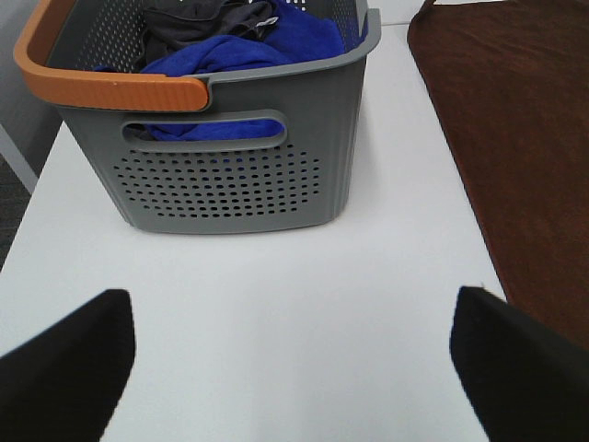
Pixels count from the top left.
> The gripper tips — how far from the orange-trimmed handle at 102,83 (millimeters)? No need to be exact. Leave out the unit.
246
